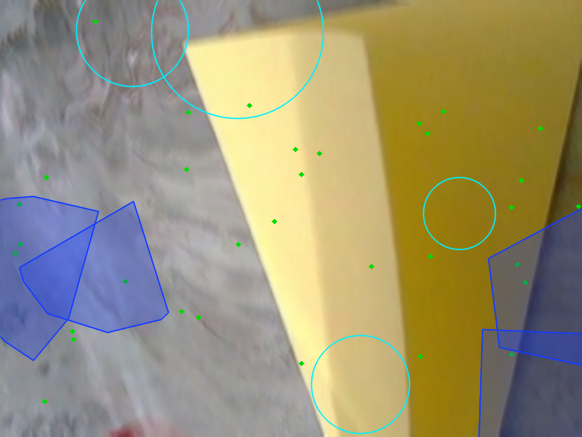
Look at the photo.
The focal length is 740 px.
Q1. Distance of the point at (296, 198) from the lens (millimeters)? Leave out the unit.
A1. 127

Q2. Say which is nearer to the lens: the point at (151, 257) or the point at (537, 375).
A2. point at (537, 375)

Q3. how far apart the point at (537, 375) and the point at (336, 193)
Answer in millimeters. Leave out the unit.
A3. 41

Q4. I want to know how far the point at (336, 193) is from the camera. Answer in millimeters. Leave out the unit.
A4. 111

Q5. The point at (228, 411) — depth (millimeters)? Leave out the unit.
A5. 267

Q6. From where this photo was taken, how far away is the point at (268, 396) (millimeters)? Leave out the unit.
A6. 222

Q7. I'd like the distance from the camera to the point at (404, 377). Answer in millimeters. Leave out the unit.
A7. 107

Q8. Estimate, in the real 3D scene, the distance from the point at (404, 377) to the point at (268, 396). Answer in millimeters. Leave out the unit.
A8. 121

